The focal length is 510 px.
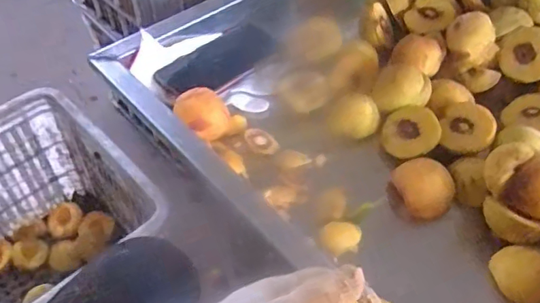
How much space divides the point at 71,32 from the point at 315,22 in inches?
38.75

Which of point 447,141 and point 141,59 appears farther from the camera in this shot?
point 141,59

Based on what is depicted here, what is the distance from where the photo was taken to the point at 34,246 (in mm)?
874

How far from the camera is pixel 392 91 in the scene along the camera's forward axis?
566mm

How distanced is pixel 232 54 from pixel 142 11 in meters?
0.20

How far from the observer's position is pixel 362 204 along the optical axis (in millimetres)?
497

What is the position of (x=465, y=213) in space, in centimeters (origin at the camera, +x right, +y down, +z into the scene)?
(19.7, 6.3, 51.3)

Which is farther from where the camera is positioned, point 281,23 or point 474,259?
point 281,23

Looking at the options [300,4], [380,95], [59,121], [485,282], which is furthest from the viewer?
[59,121]

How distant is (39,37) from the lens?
5.043 ft

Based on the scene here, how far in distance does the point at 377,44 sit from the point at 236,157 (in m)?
0.25

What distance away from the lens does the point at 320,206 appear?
19.56 inches

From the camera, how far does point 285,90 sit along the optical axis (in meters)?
0.60

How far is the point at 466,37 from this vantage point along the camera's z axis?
59.5 centimetres

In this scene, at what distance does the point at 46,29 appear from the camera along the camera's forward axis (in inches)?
59.12

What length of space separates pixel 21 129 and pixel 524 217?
0.73 m

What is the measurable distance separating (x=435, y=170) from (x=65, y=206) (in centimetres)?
70.7

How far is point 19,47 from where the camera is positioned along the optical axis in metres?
1.58

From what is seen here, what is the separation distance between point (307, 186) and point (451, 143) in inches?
6.23

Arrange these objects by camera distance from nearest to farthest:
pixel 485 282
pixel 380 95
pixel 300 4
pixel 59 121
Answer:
1. pixel 485 282
2. pixel 380 95
3. pixel 300 4
4. pixel 59 121

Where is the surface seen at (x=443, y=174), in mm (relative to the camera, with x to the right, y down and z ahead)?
(172, 23, 504)

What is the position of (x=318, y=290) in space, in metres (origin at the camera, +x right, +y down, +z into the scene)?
(0.028, 0.079, 0.289)

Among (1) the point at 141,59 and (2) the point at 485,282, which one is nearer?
(2) the point at 485,282
